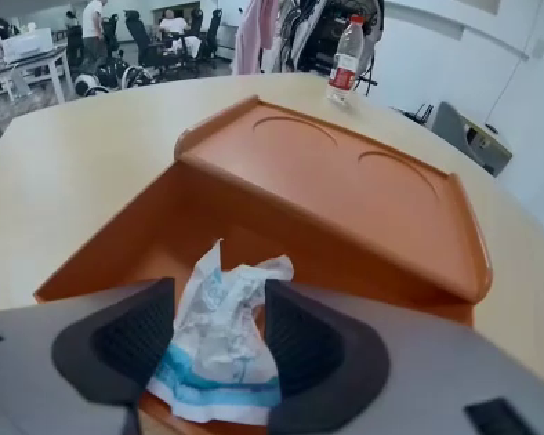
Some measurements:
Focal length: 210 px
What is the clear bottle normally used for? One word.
Drinking

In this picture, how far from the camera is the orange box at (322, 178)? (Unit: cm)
15.6

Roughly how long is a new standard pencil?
About 19 centimetres

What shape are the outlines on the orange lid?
Curved arcs

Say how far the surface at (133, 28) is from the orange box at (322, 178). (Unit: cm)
318.0

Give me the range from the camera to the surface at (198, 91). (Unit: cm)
40.9

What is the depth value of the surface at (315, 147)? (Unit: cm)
18.2

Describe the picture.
A gripper holds a crumpled white and blue wrapper over an open orange box on a table, with a room behind it.

